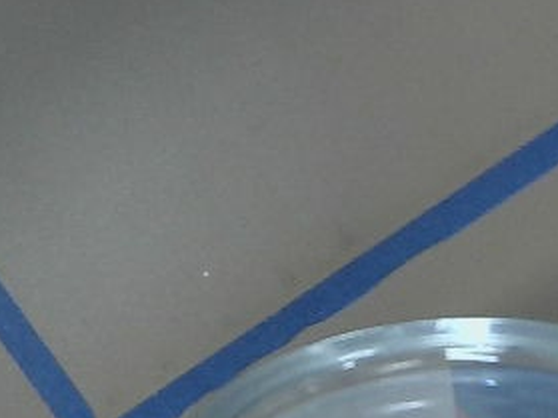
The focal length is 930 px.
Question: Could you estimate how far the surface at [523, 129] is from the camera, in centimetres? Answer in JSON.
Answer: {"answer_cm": 25.0}

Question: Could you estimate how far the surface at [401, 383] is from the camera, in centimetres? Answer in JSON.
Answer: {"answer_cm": 18.5}

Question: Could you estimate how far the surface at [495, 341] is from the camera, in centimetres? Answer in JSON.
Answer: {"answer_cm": 18.3}

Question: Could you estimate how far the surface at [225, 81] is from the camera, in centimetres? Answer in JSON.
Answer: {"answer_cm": 25.5}

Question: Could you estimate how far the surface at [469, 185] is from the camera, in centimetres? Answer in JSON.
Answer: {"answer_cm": 25.3}

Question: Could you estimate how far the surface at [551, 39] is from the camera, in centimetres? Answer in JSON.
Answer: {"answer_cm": 24.6}

